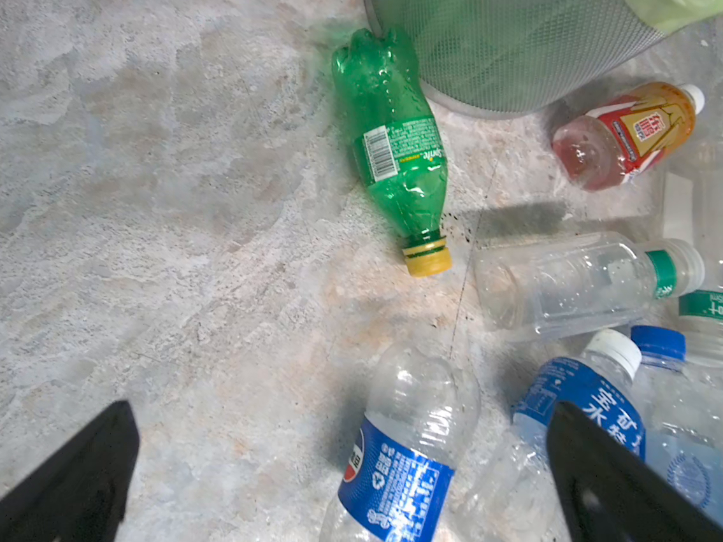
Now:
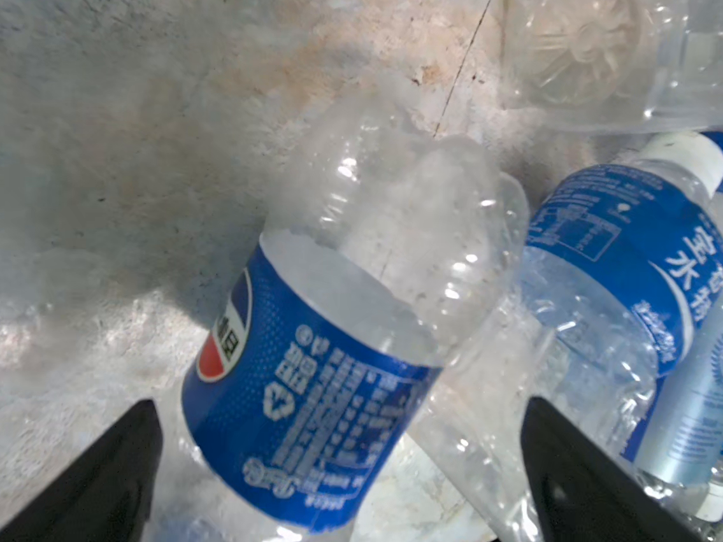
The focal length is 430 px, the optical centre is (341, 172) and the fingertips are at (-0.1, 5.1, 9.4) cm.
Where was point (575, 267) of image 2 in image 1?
[535, 420]
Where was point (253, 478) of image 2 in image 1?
[371, 519]
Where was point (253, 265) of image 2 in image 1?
[363, 424]
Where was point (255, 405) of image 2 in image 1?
[369, 484]
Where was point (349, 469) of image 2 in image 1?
[413, 516]
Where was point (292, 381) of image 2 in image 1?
[382, 470]
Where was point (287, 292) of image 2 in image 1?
[377, 431]
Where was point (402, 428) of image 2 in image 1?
[436, 498]
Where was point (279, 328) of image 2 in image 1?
[375, 447]
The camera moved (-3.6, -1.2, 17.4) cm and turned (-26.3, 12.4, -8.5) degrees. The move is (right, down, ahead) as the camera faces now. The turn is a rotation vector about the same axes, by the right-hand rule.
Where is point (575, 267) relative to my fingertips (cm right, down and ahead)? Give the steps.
Same point in image 1: (535, 420)
Lens distortion: small
Corrected for the turn = (535, 420) rotated by (26.3, -12.4, 8.5) degrees = (395, 207)
Parallax in x = 395 - 575 = -180 px
Pixels from centre = 395 - 341 = 54 px
Depth = (focal length * move right - pixels from centre * move ahead) / parallax = (430 * (-3.6) - 54 * 17.4) / (-180) = (-1548 - 939.6) / (-180) = -2487.6 / (-180) = 13.8 cm
Right of the camera ≈ 7.5 cm
Down from the camera ≈ 2.8 cm
From the fingertips = (right, down, depth) - fingertips = (7.5, 2.8, 13.8) - (-0.1, 5.1, 9.4) = (7.6, -2.3, 4.4) cm
Is that point where the fingertips would close? no
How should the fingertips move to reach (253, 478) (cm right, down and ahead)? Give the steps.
Same point in image 1: (371, 519)
Lens distortion: small, but non-square pixels can throw off triangulation
Estimated depth ≈ 9.1 cm
Right of the camera ≈ -1.9 cm
Down from the camera ≈ 6.1 cm
From the fingertips = (right, down, depth) - fingertips = (-1.9, 6.1, 9.1) - (-0.1, 5.1, 9.4) = (-1.8, 1.0, -0.3) cm
Is that point where the fingertips would close? yes
